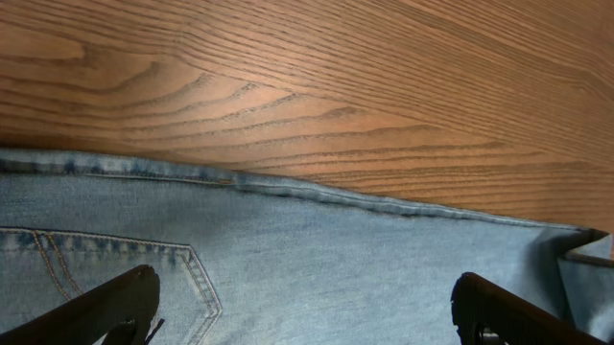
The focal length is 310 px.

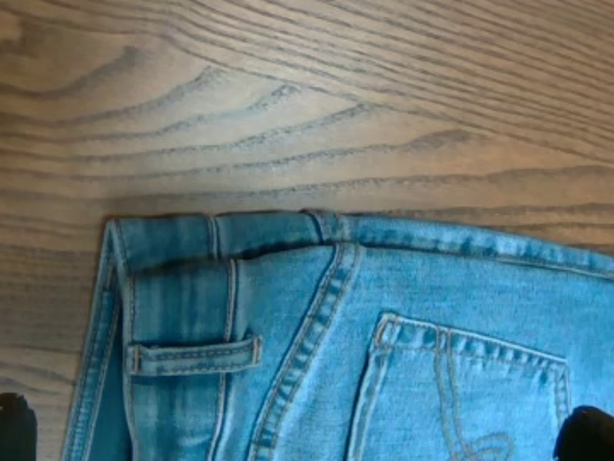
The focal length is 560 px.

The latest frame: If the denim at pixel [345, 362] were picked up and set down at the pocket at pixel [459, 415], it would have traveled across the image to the right.
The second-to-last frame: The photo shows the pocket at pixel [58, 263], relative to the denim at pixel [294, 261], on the left.
